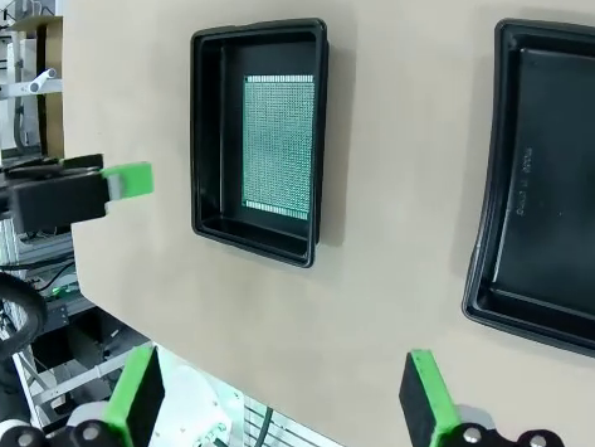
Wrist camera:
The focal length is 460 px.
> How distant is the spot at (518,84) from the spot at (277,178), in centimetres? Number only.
21.5
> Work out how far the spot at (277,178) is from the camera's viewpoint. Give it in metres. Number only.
0.390
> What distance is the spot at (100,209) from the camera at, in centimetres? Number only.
25.9
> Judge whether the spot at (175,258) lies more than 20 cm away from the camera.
yes
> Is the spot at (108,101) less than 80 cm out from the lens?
yes
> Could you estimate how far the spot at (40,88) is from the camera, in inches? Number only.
52.0
